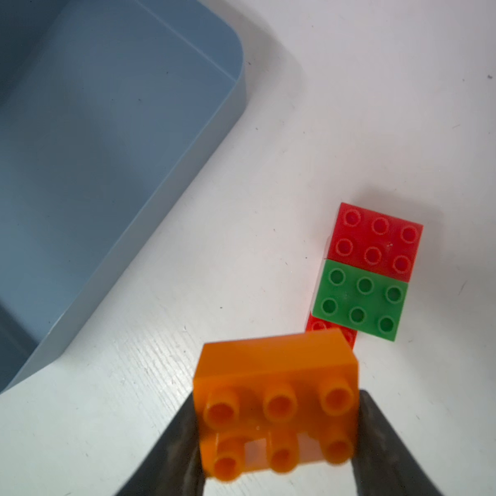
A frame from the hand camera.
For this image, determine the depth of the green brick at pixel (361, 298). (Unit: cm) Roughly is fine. Roughly 16 cm.
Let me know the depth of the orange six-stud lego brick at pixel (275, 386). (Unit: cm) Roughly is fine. Roughly 7 cm.
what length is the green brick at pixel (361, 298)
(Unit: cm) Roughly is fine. Roughly 5 cm.
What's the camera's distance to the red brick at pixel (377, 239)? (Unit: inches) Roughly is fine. Roughly 6 in.
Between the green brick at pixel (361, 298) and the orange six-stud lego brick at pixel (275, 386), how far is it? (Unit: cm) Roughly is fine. Roughly 10 cm.
